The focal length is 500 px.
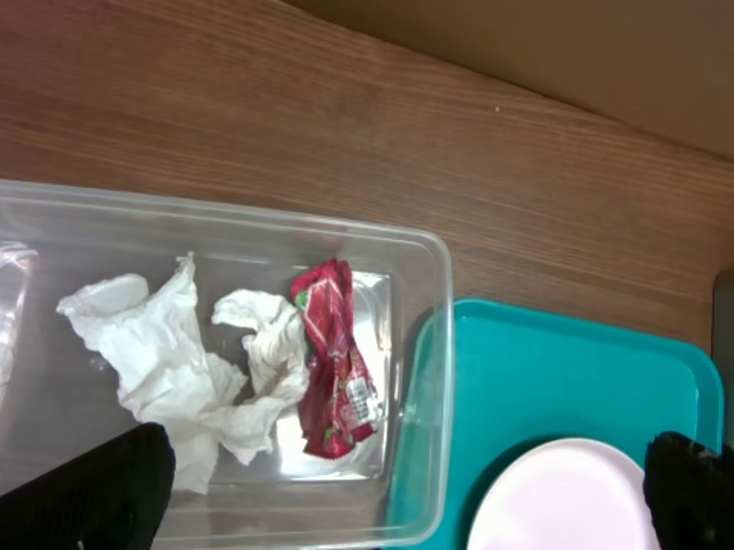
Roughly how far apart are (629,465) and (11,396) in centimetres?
47.0

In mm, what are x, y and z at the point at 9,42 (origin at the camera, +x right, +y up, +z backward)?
(-261, 171, -387)

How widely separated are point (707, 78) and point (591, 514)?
381 millimetres

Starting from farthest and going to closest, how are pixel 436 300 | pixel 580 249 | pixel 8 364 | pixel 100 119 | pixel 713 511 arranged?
pixel 580 249
pixel 100 119
pixel 8 364
pixel 436 300
pixel 713 511

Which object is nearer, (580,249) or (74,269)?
(74,269)

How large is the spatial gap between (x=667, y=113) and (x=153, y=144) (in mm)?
455

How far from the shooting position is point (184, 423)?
1.088 feet

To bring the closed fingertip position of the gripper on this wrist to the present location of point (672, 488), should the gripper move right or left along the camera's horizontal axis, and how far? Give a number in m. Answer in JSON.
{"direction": "right", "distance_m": 0.046}

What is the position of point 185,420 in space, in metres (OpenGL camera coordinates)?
(-0.116, -0.094, -0.332)

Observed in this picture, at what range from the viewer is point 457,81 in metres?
0.453

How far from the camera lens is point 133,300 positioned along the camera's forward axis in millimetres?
339

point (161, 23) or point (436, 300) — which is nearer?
point (436, 300)

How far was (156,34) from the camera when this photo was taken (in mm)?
408

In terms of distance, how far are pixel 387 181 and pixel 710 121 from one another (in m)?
0.316

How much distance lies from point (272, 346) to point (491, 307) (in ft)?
0.589

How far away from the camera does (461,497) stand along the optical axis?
15.41 inches

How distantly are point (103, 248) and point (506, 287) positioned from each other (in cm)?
31.6

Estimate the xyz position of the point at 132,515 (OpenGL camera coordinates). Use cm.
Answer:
(-3.9, -4.0, -8.7)

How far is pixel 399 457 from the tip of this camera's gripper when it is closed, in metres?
0.305

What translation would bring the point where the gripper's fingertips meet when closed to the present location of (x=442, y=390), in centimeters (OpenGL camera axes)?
(3.8, -3.6, -20.5)

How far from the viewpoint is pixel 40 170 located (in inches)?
14.83

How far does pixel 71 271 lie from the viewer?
1.196 feet

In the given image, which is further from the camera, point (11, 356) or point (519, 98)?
point (519, 98)

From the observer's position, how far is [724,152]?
19.20 inches

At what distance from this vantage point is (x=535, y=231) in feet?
1.460

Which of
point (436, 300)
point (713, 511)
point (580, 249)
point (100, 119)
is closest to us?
point (713, 511)

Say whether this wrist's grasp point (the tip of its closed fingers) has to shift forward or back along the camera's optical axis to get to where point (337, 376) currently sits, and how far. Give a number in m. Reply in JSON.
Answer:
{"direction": "forward", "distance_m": 0.257}
